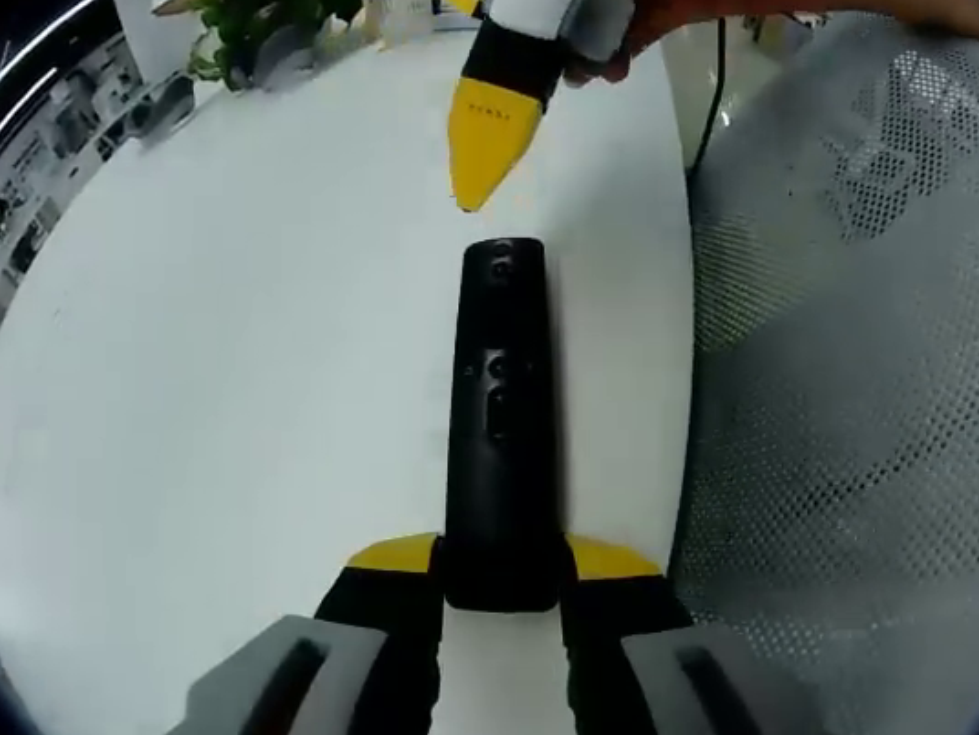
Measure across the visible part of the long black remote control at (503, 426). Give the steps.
True size ≈ 3.4 cm
Edge pixels: (450, 426), (556, 426)
Apparent size = 556 − 450 = 106 px
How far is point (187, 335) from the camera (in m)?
0.17
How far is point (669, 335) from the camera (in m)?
0.16
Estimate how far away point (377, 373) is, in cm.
15.8
